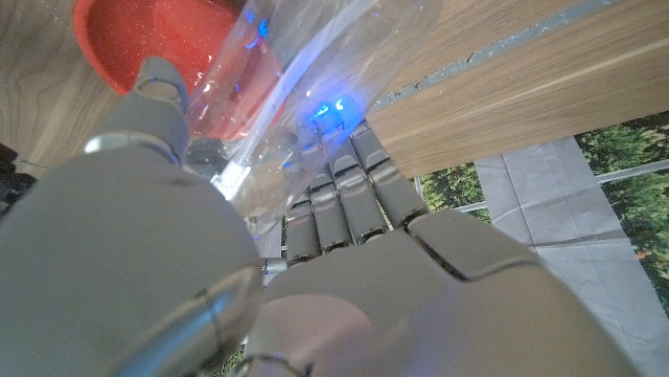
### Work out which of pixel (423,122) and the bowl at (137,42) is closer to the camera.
The bowl at (137,42)

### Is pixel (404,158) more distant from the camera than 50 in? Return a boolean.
False

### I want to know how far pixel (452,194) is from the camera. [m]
0.493 m

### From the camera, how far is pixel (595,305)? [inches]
13.2 in

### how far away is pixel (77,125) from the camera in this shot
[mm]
362 mm

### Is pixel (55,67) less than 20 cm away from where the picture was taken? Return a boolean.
False

